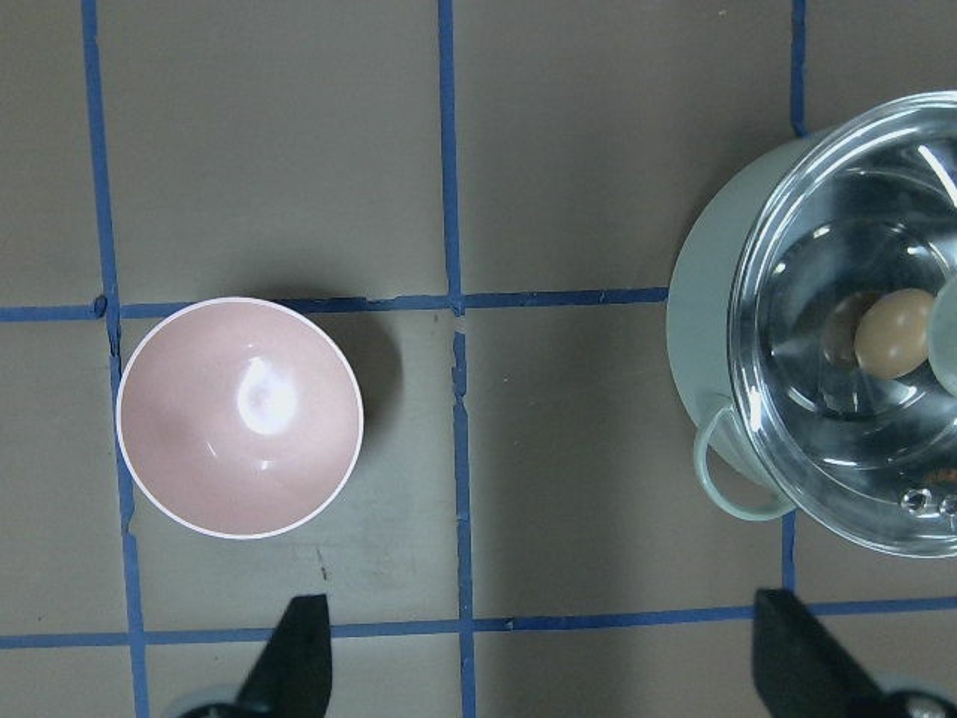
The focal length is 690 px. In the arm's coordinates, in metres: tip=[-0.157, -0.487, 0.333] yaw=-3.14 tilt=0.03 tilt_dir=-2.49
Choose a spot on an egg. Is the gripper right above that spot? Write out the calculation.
Egg: at (891, 329)
Spot straight below the gripper: (488, 401)
Offset right in the picture ≈ 0.243 m
Offset up in the picture ≈ 0.052 m
Picture right, in the arm's axes = (cos(yaw), sin(yaw)) = (cos(-3.14), sin(-3.14)) = (-1.000, -0.002)
Picture up, in the arm's axes = (-sin(yaw), cos(yaw)) = (0.002, -1.000)
Move = offset right × picture right + offset up × picture up = 0.243 × (-1.000, -0.002) + 0.052 × (0.002, -1.000) = (-0.243, -0.052) m
Goal = tip + move = (-0.157, -0.487) + (-0.243, -0.052) = (-0.400, -0.539) m
Distance to move = √((-0.243)² + (-0.052)²) = 0.249 m
Lined up (within 0.02 m)? 0.249 ≥ 0.02, so no
